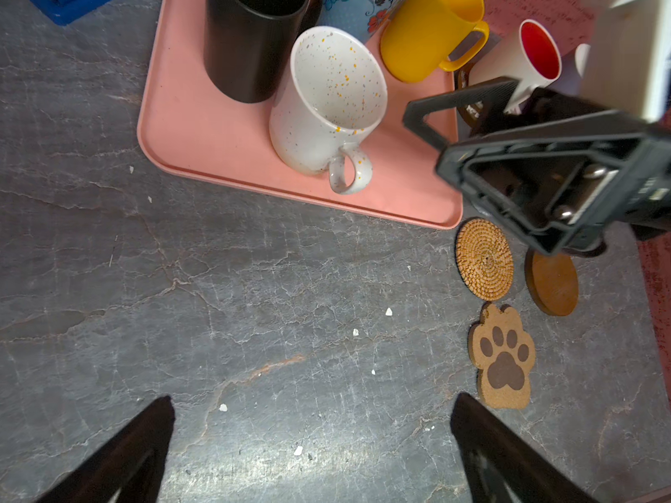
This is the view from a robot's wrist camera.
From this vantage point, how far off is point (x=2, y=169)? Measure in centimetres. Point (x=2, y=169) sits about 19.8 centimetres away.
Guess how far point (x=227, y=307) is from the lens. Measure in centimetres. Around 25.4 centimetres.
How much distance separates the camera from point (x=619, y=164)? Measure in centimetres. Point (x=619, y=164) sits about 13.6 centimetres away.
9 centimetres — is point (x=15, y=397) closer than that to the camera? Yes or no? No
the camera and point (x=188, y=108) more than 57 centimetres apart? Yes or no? No
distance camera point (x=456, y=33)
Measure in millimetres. Its depth is about 325 millimetres.
